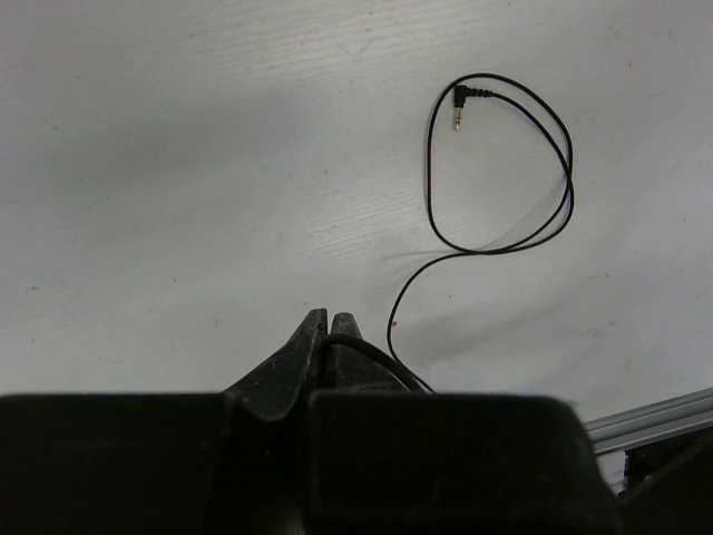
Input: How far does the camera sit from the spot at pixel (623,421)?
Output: 43.1 cm
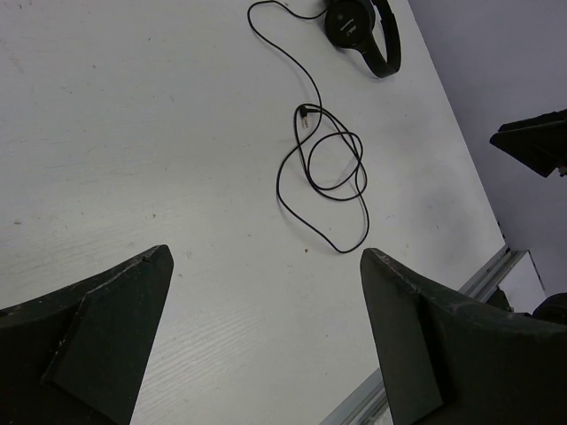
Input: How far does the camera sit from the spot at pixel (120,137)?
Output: 29.5 cm
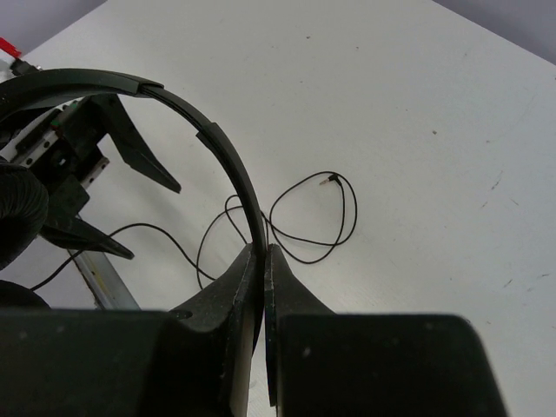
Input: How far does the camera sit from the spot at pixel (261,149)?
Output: 53.2 cm
